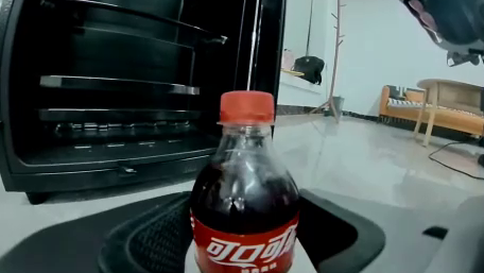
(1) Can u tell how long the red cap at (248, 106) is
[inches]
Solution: Roughly 1.4 inches at its longest.
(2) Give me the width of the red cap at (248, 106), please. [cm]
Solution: Close to 2.2 centimeters.
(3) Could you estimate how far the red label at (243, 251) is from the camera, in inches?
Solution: I'd say 3.2 inches.
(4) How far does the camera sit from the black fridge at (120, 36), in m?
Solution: Roughly 0.277 meters from the viewpoint.
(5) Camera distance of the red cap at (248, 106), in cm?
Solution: Around 10.3 centimeters.
